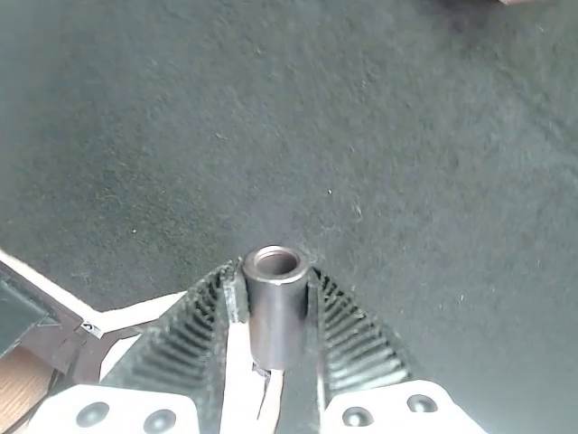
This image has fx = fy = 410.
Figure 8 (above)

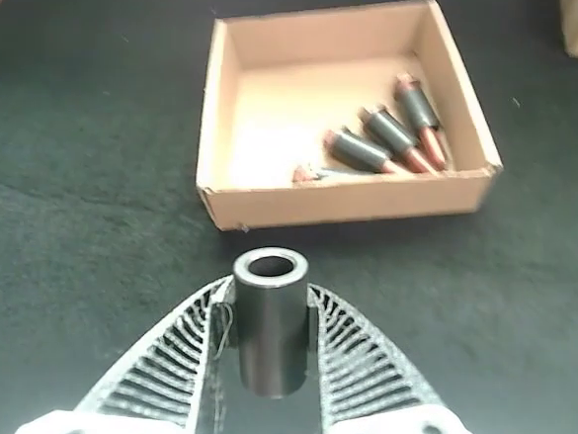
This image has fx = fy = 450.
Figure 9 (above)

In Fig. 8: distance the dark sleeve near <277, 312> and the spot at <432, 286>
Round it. roughly 18 centimeters
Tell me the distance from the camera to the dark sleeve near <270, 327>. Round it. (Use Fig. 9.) roughly 12 centimeters
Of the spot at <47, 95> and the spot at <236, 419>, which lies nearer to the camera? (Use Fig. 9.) the spot at <236, 419>
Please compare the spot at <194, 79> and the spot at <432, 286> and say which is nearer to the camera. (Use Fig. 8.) the spot at <194, 79>
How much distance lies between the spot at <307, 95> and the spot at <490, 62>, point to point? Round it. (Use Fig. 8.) roughly 10 centimeters
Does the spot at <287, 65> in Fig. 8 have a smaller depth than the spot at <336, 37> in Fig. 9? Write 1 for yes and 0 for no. 1
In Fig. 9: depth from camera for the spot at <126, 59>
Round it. roughly 41 centimeters
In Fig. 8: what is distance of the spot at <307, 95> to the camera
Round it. roughly 23 centimeters
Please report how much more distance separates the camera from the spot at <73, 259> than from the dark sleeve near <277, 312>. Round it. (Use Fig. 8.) roughly 13 centimeters
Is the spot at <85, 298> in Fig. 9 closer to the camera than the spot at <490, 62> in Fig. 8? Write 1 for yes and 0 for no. 0
